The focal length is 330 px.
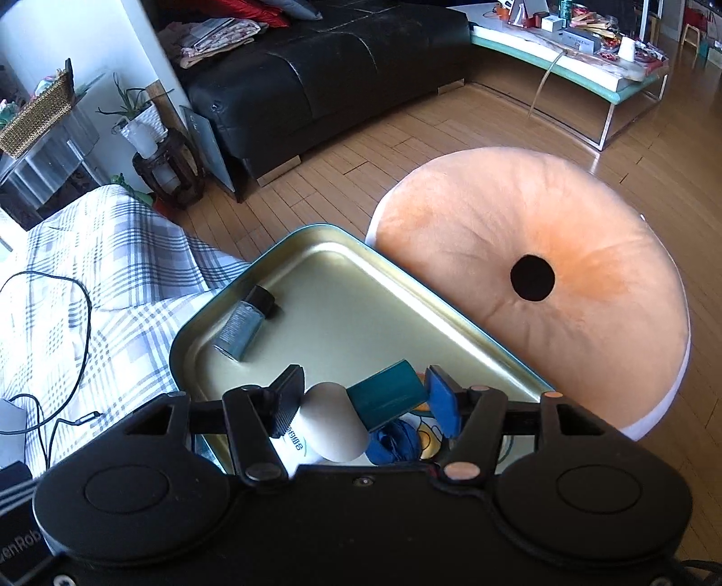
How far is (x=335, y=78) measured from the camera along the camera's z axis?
855 mm

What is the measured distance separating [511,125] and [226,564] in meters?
1.28

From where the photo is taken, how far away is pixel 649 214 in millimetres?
735

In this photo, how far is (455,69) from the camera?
1093 millimetres

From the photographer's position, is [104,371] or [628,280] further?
[104,371]

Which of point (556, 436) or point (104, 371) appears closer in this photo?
point (556, 436)

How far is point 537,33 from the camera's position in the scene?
0.80 meters

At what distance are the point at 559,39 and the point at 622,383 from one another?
119.5 cm

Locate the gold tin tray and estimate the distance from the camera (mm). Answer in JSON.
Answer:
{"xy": [361, 316], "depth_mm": 293}

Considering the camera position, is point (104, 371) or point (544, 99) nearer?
point (104, 371)

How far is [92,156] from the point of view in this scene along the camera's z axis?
787 millimetres

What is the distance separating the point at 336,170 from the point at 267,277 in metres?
0.78

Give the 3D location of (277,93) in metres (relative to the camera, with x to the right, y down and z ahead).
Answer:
(-0.237, -0.548, 0.787)

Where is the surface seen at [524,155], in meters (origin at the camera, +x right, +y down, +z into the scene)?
(0.191, -0.165, 0.345)

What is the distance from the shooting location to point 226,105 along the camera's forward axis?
735mm

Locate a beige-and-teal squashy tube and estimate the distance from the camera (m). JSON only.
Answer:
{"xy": [357, 413], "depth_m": 0.125}

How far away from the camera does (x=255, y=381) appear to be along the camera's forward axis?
0.902 feet

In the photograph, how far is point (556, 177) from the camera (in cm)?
32.2

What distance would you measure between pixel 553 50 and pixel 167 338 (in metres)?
1.27
